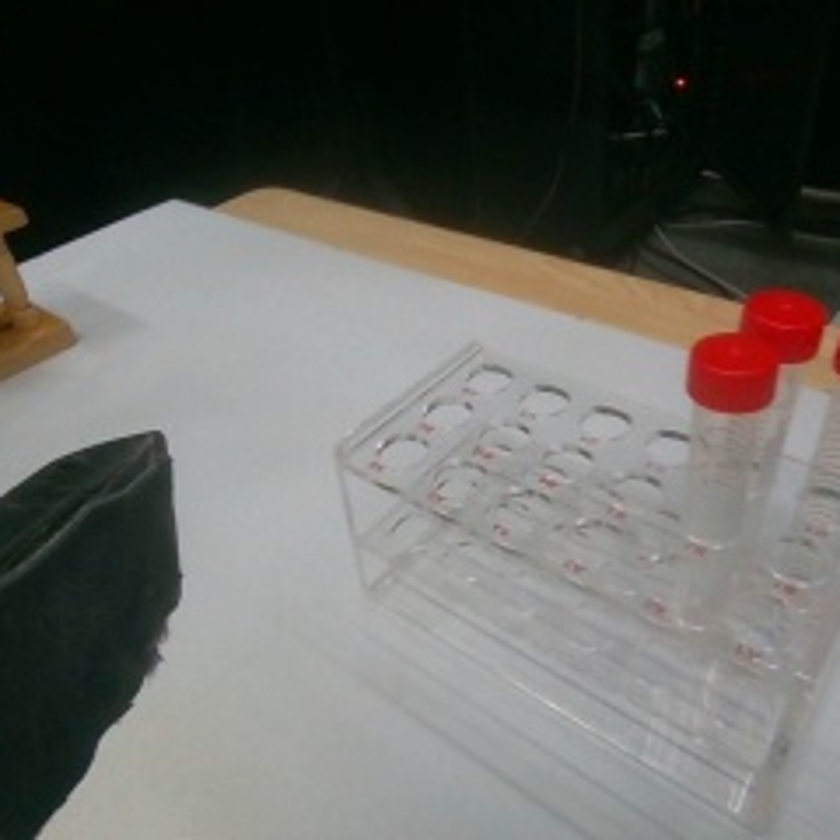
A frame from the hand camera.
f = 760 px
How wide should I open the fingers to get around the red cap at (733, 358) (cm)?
Approx. 1.9 centimetres.
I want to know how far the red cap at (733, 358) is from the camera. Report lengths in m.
Approx. 0.178 metres.
